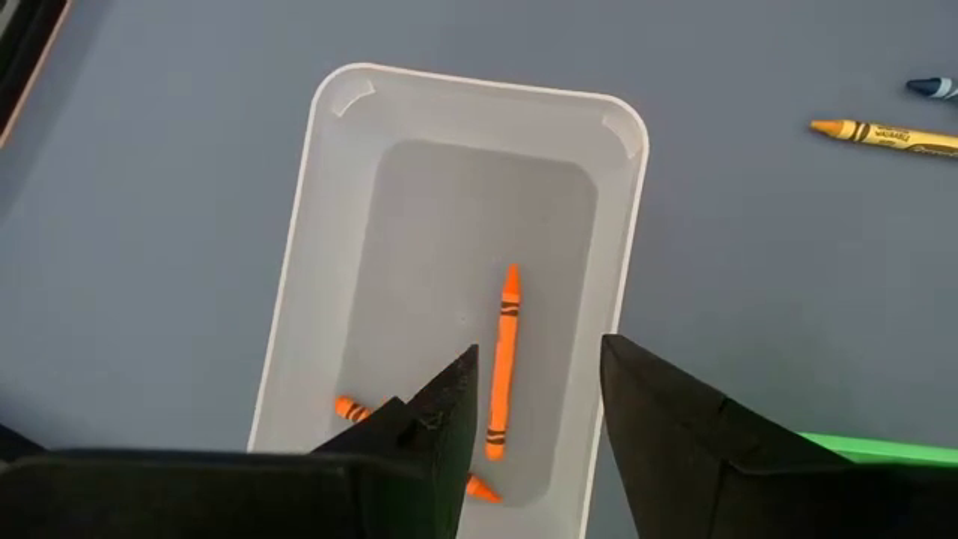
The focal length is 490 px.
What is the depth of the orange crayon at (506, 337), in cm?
23.5
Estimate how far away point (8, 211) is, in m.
0.265
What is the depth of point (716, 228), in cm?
23.4
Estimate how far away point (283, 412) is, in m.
0.204
